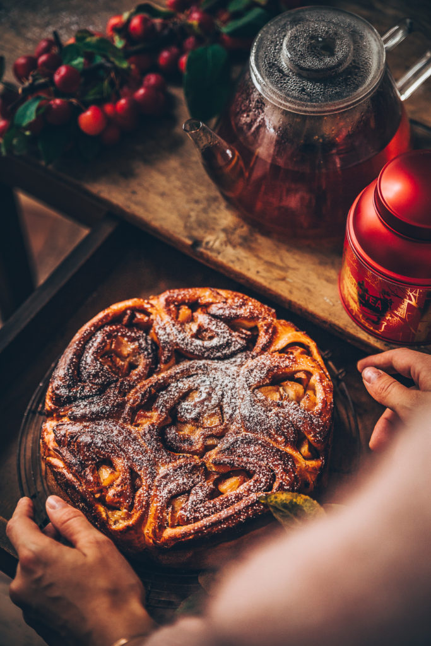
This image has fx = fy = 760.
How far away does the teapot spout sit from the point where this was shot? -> 63.6 cm
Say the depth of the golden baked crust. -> 59.3 cm
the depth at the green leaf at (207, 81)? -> 70.6 cm
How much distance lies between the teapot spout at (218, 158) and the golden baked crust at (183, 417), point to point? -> 21.9 cm
